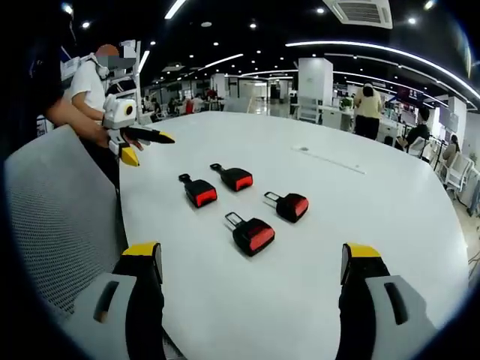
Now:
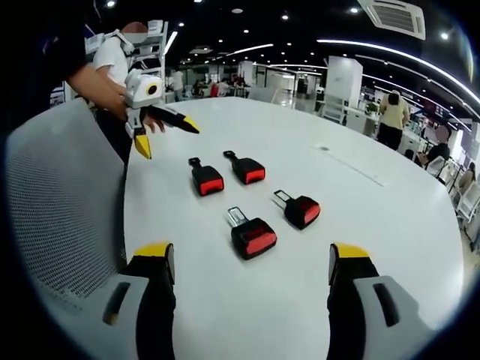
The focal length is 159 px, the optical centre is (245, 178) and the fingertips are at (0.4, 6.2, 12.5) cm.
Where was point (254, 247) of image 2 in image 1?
[257, 243]
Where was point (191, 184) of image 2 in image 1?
[186, 198]
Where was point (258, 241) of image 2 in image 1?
[259, 238]
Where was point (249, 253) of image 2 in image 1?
[252, 249]
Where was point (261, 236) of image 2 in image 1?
[261, 233]
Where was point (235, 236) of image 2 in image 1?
[237, 237]
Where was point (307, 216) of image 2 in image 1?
[298, 210]
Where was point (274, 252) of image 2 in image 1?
[274, 246]
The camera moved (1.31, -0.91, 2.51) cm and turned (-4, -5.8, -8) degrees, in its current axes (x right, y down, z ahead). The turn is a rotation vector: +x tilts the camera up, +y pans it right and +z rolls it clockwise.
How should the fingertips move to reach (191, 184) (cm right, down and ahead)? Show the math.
In image 1: (186, 198)
Lens distortion: too large to triangulate
Estimated depth ≈ 33.5 cm
Right of the camera ≈ -11.9 cm
Down from the camera ≈ 1.1 cm
Offset = (right, down, depth) - fingertips = (-11.9, 1.1, 33.5) - (0.4, 6.2, 12.5) = (-12.3, -5.1, 21.0) cm
If I closed now, would that point be between the fingertips? no
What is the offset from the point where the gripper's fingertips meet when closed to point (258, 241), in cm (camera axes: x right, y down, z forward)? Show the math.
In image 1: (259, 238)
Lens distortion: too large to triangulate
Estimated depth ≈ 19.2 cm
Right of the camera ≈ 1.6 cm
Down from the camera ≈ 8.0 cm
Offset = (right, down, depth) - fingertips = (1.6, 8.0, 19.2) - (0.4, 6.2, 12.5) = (1.2, 1.8, 6.7) cm
If I closed now, would that point be between the fingertips? no
